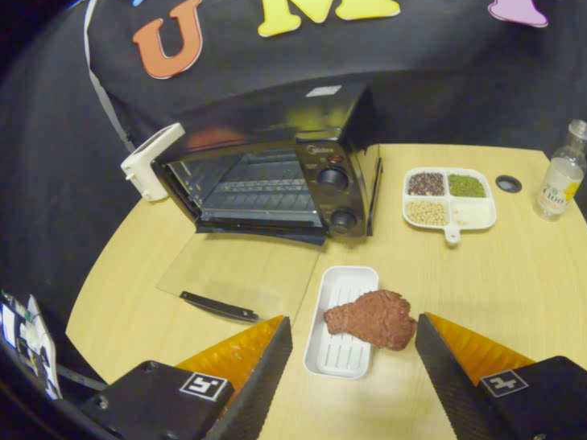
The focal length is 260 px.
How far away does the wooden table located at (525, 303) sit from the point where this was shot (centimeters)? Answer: Estimated at 21.5 cm.
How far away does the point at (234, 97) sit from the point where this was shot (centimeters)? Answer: Estimated at 67.4 cm.
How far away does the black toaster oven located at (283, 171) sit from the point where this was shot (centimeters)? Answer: Estimated at 51.9 cm.
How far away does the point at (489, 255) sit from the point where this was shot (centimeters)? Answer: Estimated at 28.6 cm.
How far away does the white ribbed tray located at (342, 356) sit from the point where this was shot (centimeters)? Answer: Estimated at 26.8 cm.
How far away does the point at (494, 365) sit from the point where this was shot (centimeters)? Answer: Estimated at 6.4 cm.
